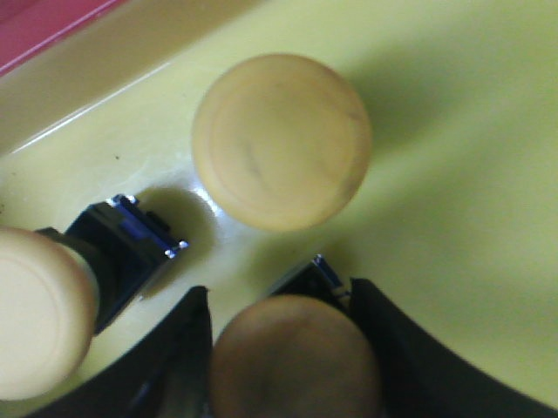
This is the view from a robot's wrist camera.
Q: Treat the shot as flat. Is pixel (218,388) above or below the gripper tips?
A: below
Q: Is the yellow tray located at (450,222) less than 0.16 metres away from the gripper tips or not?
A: yes
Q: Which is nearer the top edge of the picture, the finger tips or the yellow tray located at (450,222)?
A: the yellow tray located at (450,222)
